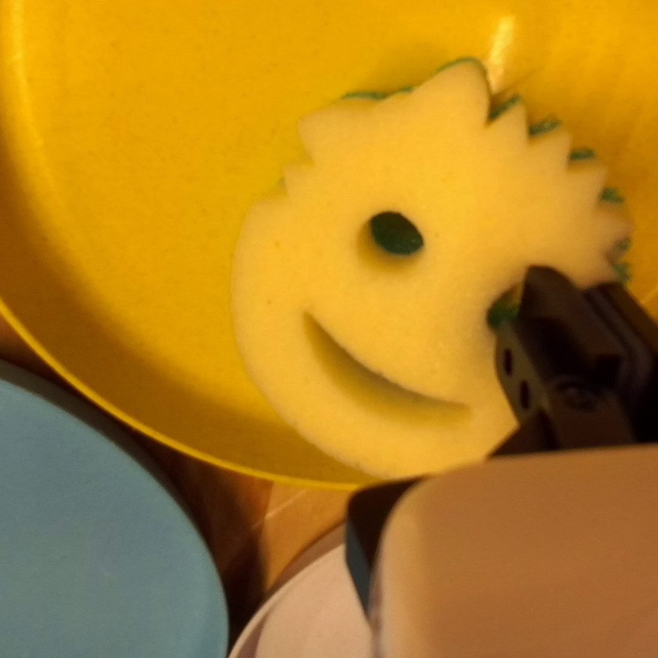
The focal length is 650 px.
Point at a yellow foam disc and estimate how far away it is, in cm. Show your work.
Position in the image: (384, 292)
Endpoints: (301, 435), (519, 103)
Apparent size = √((519 - 301)² + (435 - 103)²) = 397 px
Physical size ≈ 9.5 cm
Depth = focal length × physical size / apparent size = 650 × 9.5 / 397 = 15.6 cm
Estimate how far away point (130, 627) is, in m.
0.275
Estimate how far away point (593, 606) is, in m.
0.062
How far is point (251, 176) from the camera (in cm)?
19.0
